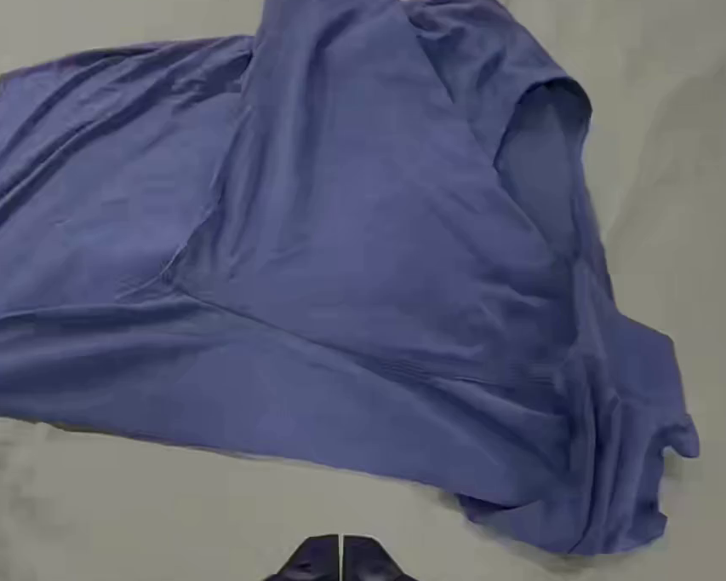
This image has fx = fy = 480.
> Is the spot at (242,3) less than 95cm out from the lens?
Yes
> Next, the distance between the spot at (215,25) and the spot at (271,348). [cm]
Roughly 31.7cm
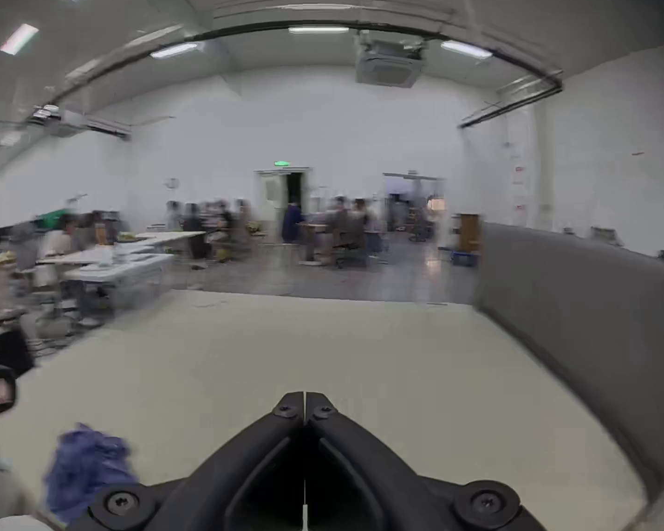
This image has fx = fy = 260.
> Is the spot at (307,193) less than 500cm out from the lens?
No
> Next, the distance between the spot at (301,248) and the spot at (307,193). [cm]
Roughly 289.9cm
